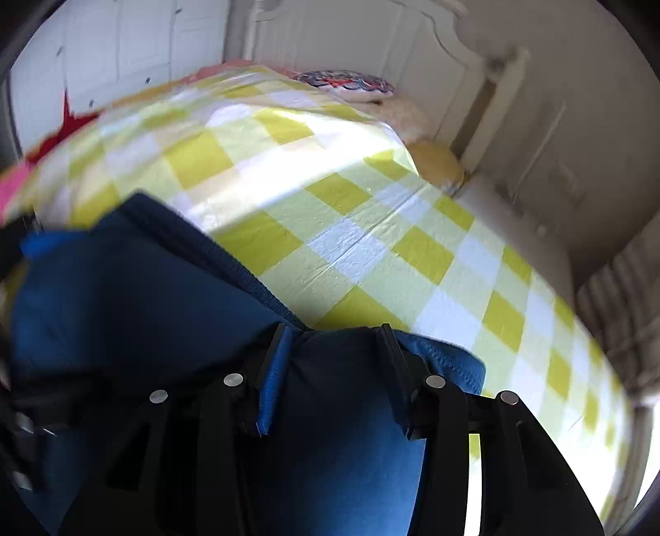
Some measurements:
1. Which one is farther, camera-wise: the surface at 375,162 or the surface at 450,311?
The surface at 375,162
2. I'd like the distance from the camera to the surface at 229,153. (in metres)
~0.265 meters
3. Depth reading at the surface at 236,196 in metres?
~0.267 meters
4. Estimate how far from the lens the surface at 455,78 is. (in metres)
~0.633 meters
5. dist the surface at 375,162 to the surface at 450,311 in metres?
~0.276 meters
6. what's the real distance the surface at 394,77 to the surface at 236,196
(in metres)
~0.941 meters
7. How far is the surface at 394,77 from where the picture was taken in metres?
~0.775 meters
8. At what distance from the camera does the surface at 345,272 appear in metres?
~0.250 meters
